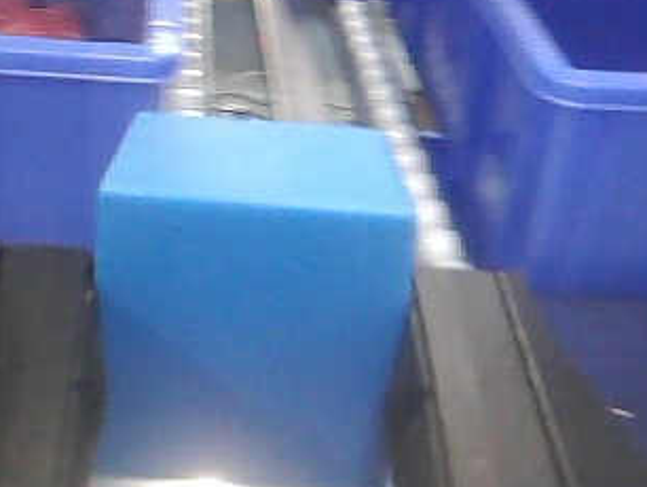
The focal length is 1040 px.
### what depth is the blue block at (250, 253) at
roughly 11.2 centimeters

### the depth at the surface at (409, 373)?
roughly 11.2 centimeters

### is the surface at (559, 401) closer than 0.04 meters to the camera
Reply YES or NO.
NO

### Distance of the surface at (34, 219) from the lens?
roughly 59.1 centimeters

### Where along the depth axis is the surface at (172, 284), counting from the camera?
roughly 11.5 centimeters

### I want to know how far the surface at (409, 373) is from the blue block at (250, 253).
roughly 2.0 centimeters

